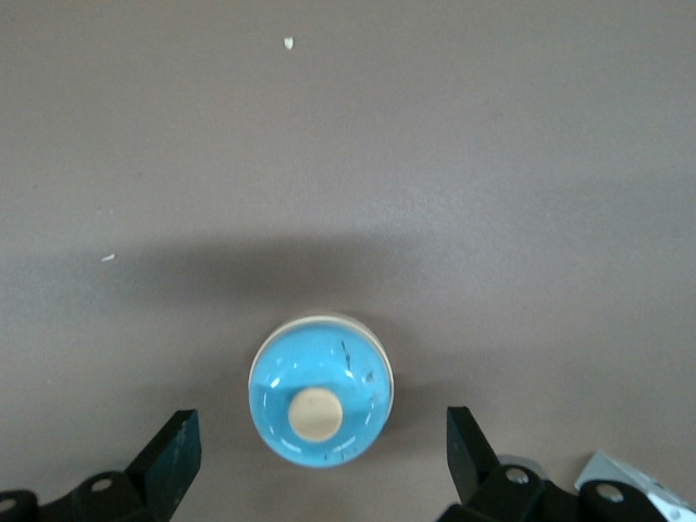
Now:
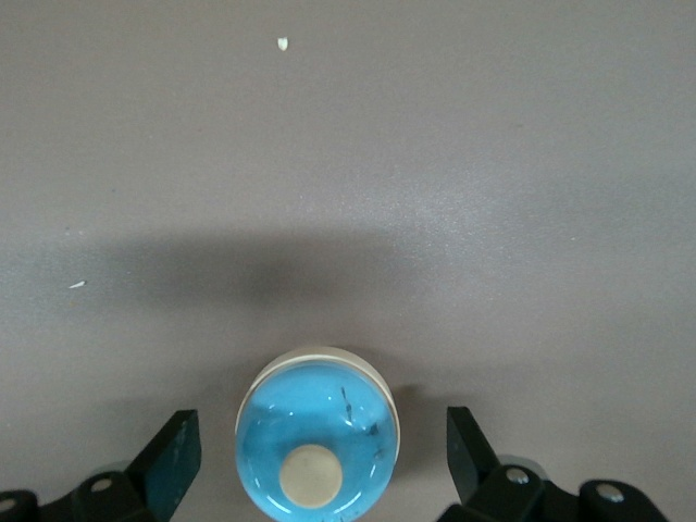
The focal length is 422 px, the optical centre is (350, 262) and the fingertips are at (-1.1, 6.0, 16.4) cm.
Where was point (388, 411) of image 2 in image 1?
[383, 363]
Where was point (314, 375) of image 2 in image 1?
[317, 333]
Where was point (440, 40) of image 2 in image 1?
[429, 39]
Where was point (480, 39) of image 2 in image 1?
[463, 37]
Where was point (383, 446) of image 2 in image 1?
[377, 391]
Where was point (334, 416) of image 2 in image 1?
[335, 367]
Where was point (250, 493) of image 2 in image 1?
[266, 439]
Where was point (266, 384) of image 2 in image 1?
[275, 343]
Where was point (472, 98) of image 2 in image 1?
[457, 90]
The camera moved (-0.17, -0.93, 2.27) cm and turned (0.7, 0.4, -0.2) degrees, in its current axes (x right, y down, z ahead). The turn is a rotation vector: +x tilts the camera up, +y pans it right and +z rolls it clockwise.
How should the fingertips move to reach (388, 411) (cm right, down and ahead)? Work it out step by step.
Same point in image 1: (383, 363)
Lens distortion: small
Corrected for the turn = (383, 363) rotated by (-0.7, -0.4, 0.2) degrees = (380, 369)
Shift in y = 369 − 411 = -42 px
Pixels from centre = 369 − 262 = 107 px
Depth = (focal length × move down − pixels from centre × move ahead) ÷ shift = (422 × (-0.93) − 107 × 2.27) ÷ (-42) = (-392.46 − 242.89) ÷ (-42) = -635.35 ÷ (-42) = 15.1 cm
Right of the camera = (x − centre x) × depth ÷ focal length = (388 − 350) × 15.1 ÷ 422 = 1.4 cm
Down from the camera = (y − centre y) × depth ÷ focal length = (411 − 262) × 15.1 ÷ 422 = 5.3 cm
From the fingertips = (right, down, depth) − fingertips = (1.4, 5.3, 15.1) − (-1.1, 6.0, 16.4) = (2.5, -0.7, -1.3) cm
Between the fingers? maybe
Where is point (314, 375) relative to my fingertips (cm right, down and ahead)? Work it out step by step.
Same point in image 1: (317, 333)
Lens distortion: small
Corrected for the turn = (317, 333) rotated by (-0.7, -0.4, 0.2) degrees = (314, 338)
Shift in y = 338 − 375 = -37 px
Pixels from centre = 338 − 262 = 76 px
Depth = (focal length × move down − pixels from centre × move ahead) ÷ shift = (422 × (-0.93) − 76 × 2.27) ÷ (-37) = (-392.46 − 172.52) ÷ (-37) = -564.98 ÷ (-37) = 15.3 cm
Right of the camera = (x − centre x) × depth ÷ focal length = (314 − 350) × 15.3 ÷ 422 = -1.3 cm
Down from the camera = (y − centre y) × depth ÷ focal length = (375 − 262) × 15.3 ÷ 422 = 4.1 cm
From the fingertips = (right, down, depth) − fingertips = (-1.3, 4.1, 15.3) − (-1.1, 6.0, 16.4) = (-0.2, -1.9, -1.1) cm
Between the fingers? no
